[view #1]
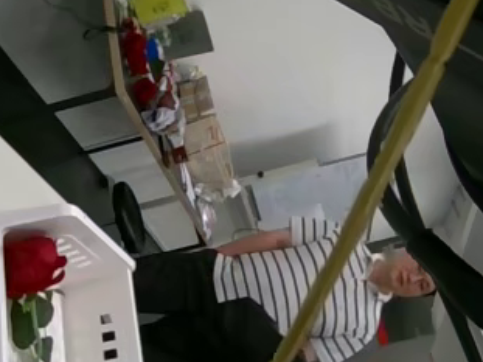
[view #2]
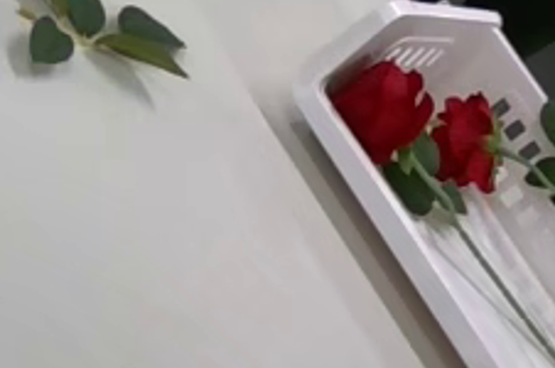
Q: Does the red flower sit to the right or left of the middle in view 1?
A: left
